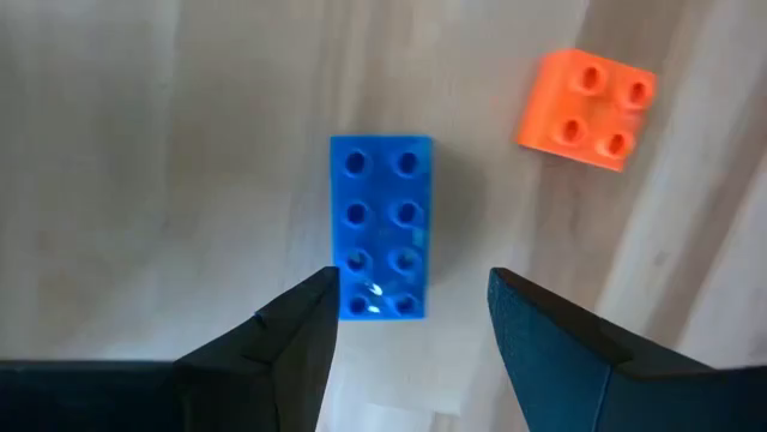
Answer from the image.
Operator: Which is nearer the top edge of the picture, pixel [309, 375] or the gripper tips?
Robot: the gripper tips
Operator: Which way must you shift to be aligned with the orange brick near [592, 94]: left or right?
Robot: right
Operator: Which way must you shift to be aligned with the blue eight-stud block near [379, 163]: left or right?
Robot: left
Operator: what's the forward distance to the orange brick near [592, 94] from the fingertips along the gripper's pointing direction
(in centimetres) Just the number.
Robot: 2.8
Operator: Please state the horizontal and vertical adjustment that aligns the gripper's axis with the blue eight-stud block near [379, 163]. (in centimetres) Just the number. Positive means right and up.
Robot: -1.2, 3.0
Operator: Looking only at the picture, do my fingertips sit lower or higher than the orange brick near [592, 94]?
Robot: lower
